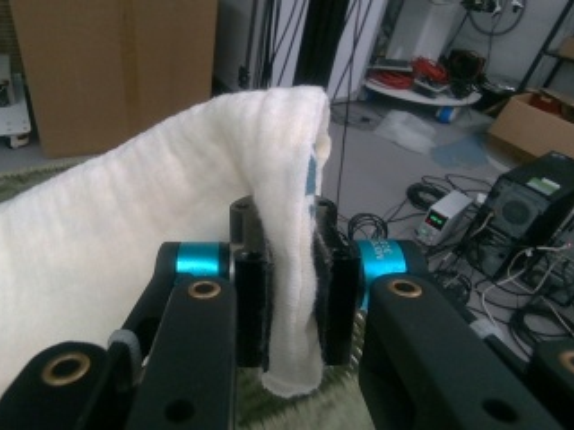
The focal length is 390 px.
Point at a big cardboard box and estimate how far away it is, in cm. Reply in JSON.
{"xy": [117, 54], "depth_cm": 144.2}
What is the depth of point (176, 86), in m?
1.664
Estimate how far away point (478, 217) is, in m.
1.350
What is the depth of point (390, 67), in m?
2.489
